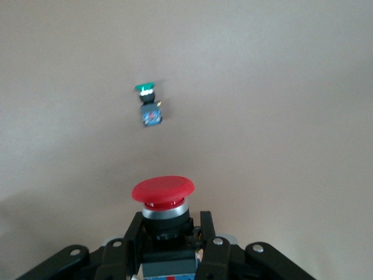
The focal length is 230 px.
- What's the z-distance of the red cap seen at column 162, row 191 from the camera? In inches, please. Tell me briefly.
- I'd estimate 5.5 inches.
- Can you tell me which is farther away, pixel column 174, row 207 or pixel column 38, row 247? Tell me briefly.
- Looks like pixel column 38, row 247.
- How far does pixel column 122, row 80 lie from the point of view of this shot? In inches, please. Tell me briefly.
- Its depth is about 17.3 inches.
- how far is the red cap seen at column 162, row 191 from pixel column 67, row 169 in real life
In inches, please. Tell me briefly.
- That's roughly 16.9 inches.
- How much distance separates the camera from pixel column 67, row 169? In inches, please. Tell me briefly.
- It's 19.2 inches away.
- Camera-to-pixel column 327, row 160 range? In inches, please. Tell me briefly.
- The camera is 19.0 inches from pixel column 327, row 160.
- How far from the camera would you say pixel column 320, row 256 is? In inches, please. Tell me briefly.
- 21.5 inches, roughly.
